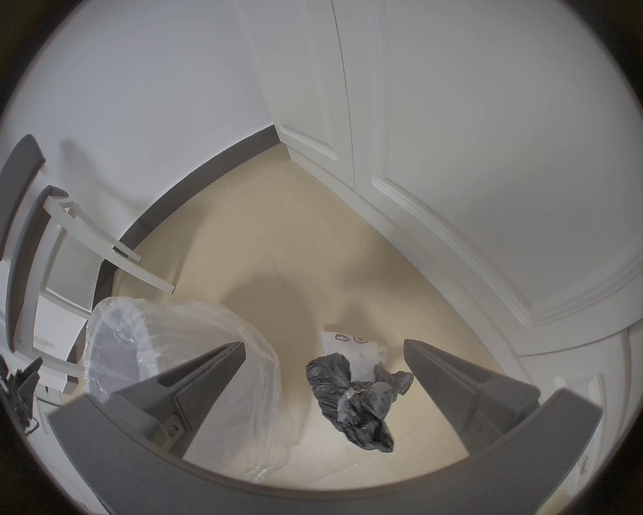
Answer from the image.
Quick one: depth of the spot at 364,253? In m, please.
Approximately 0.360 m.

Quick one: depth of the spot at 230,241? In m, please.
Approximately 0.453 m.

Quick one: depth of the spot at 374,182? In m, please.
Approximately 0.259 m.

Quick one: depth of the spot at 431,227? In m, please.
Approximately 0.206 m.

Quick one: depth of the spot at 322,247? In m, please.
Approximately 0.386 m.

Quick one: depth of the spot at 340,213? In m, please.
Approximately 0.426 m.

